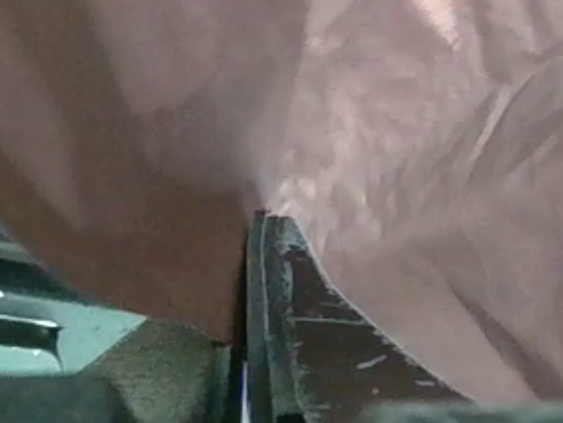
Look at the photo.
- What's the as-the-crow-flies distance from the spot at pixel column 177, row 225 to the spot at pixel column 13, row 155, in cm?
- 5cm
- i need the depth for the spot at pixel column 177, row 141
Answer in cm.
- 21cm
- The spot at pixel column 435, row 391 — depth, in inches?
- 3in
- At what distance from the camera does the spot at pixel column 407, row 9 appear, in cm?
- 22cm
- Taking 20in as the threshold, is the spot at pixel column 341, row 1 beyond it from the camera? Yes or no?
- No
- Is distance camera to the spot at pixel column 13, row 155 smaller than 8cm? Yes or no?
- No
